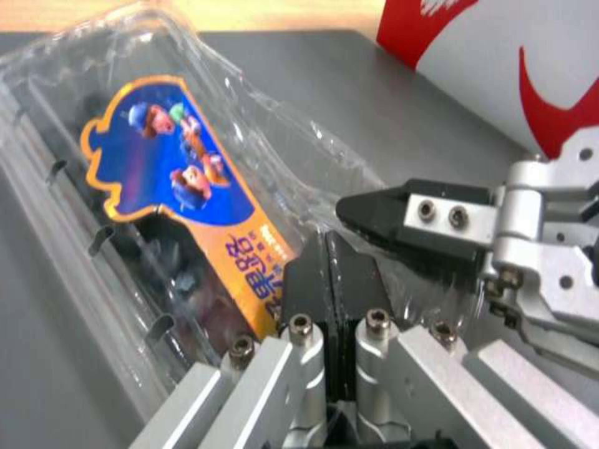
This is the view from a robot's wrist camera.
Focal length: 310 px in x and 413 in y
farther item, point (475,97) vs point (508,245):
Point (475,97)
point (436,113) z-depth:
0.294 m
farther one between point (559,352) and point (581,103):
Point (581,103)
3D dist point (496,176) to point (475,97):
0.084 m
